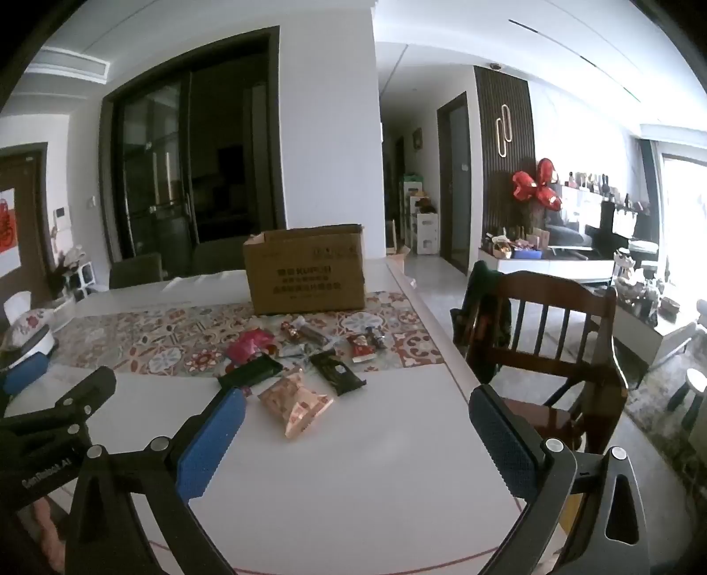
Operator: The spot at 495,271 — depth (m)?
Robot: Depth: 0.540 metres.
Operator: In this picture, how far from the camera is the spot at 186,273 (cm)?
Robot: It's about 174.1 centimetres away.
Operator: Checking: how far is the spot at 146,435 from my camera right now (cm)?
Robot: That's 23.9 centimetres.
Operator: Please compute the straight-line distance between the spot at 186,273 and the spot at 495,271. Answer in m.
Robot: The distance is about 1.990 metres.
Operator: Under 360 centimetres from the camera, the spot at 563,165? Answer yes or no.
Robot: yes
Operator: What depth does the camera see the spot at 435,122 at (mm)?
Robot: About 3022 millimetres from the camera.
